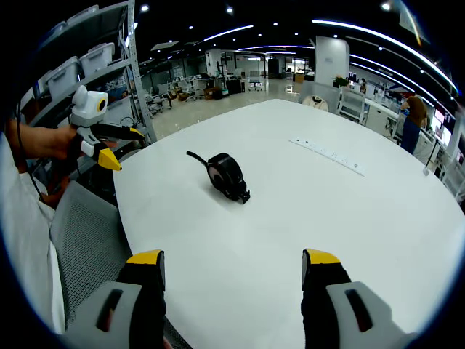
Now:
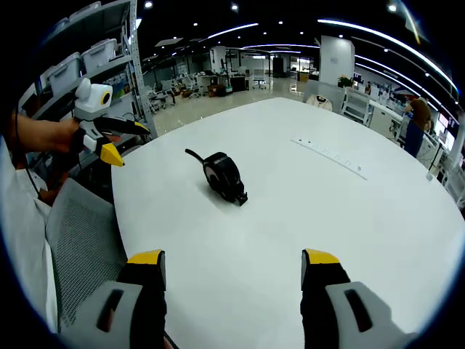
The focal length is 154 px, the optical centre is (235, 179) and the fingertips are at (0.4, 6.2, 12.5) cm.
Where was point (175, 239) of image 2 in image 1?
[176, 239]
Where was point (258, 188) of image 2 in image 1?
[259, 188]
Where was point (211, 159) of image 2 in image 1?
[215, 160]
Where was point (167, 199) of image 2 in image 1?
[171, 200]
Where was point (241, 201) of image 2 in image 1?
[244, 199]
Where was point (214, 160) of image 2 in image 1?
[218, 160]
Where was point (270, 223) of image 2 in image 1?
[272, 220]
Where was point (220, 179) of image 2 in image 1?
[224, 179]
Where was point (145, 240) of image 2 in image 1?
[147, 240]
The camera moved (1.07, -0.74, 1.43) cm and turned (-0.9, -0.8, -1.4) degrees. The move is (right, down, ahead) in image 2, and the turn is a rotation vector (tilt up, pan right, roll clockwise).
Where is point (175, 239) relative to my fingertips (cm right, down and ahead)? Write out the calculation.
In image 1: (176, 239)
Lens distortion: too large to triangulate
Depth ≈ 26.0 cm
Right of the camera ≈ -11.3 cm
Down from the camera ≈ 11.4 cm
Offset = (right, down, depth) − fingertips = (-11.3, 11.4, 26.0) − (0.4, 6.2, 12.5) = (-11.7, 5.2, 13.5) cm
Between the fingers? no
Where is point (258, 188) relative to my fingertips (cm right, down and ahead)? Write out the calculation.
In image 1: (259, 188)
Lens distortion: small
Without the rotation = (259, 188) rotated by (0.9, 0.8, 1.4) degrees = (261, 186)
Shift in x = 261 − 258 = 3 px, too small to triangulate
Depth ≈ 34.4 cm
Right of the camera = (x − centre x) × depth / focal length = (258 − 235) × 34.4 / 154 = 5.1 cm
Down from the camera = (y − centre y) × depth / focal length = (188 − 179) × 34.4 / 154 = 2.0 cm
Offset = (right, down, depth) − fingertips = (5.1, 2.0, 34.4) − (0.4, 6.2, 12.5) = (4.7, -4.2, 21.9) cm
Between the fingers? no
